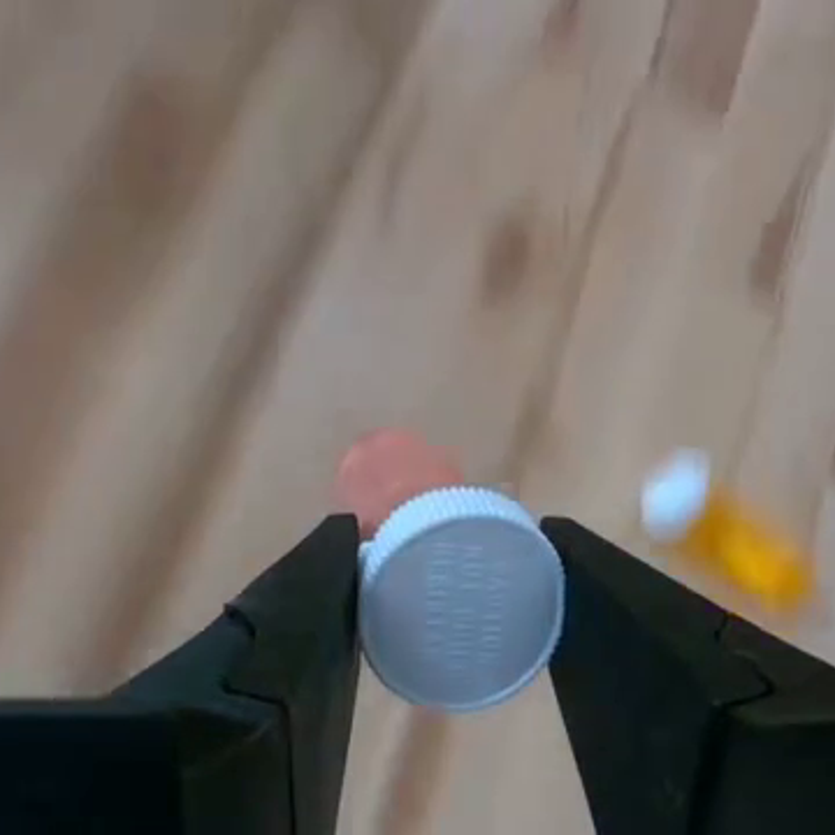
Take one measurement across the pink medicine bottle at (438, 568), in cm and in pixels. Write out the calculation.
Actual size ≈ 2.3 cm
Endpoints: (360, 582), (552, 548)
Apparent size = √((552 - 360)² + (582 - 548)²) = 195 px
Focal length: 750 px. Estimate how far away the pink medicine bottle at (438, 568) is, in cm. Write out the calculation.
Distance = focal length · actual size / apparent size = 750 · 2.3 / 195 = 8.8 cm
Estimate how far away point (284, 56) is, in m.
0.275
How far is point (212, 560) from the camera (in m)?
0.242
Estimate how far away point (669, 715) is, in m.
0.068
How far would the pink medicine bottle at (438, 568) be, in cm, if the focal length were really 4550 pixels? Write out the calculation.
Distance = focal length · actual size / apparent size = 4550 · 2.3 / 195 = 53.7 cm
